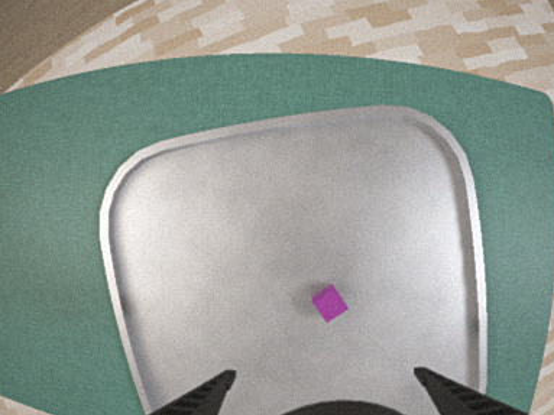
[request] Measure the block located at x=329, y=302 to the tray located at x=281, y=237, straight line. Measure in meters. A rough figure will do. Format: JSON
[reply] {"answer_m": 0.06}
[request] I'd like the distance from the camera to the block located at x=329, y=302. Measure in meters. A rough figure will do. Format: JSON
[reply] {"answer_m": 0.23}
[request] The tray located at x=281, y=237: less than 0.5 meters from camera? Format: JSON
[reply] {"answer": true}
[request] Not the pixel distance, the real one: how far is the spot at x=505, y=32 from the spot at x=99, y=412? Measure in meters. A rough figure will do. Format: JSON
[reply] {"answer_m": 0.55}
